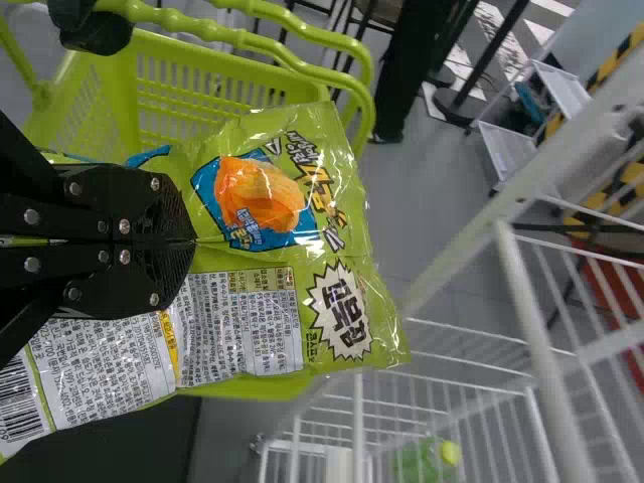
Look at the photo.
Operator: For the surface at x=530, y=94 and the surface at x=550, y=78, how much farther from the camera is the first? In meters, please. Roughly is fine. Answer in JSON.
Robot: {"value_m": 0.6}
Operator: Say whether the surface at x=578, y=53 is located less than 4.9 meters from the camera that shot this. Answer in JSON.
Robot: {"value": true}
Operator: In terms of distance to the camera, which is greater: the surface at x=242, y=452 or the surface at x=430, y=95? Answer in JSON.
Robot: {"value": "surface at x=430, y=95"}
